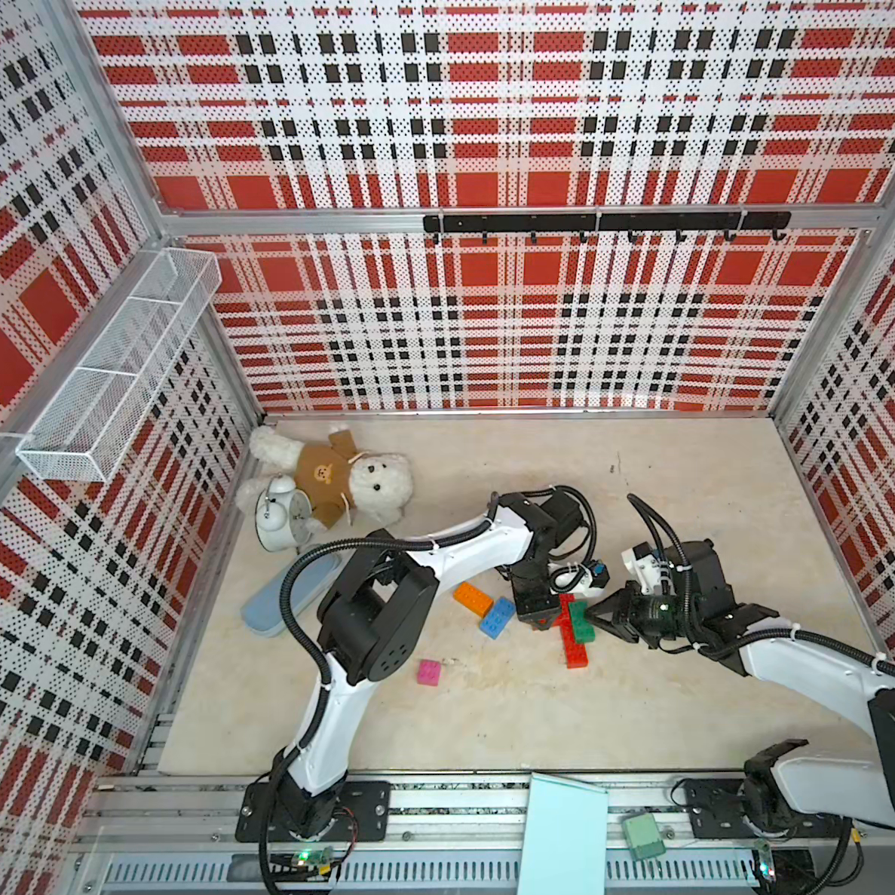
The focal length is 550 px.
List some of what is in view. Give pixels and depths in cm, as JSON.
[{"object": "white teddy bear brown shirt", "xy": [342, 482], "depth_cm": 102.1}, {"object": "white alarm clock", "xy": [283, 519], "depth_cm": 93.1}, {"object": "small green box", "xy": [643, 836], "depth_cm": 71.3}, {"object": "pink small lego brick", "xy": [430, 672], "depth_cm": 85.8}]
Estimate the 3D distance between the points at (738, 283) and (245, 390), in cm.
102.9
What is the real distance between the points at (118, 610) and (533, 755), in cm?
65.5
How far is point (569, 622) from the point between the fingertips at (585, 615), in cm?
4.7
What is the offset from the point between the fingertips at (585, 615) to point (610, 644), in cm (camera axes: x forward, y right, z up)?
4.6, 4.8, -5.9
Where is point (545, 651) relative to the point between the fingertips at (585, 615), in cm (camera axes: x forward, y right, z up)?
3.7, -5.8, -6.8
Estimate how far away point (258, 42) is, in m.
0.739
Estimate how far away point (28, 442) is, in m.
0.625
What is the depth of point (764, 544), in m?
1.020
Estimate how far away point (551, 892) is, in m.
0.662
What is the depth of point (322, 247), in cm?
96.9
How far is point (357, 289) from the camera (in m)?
1.043
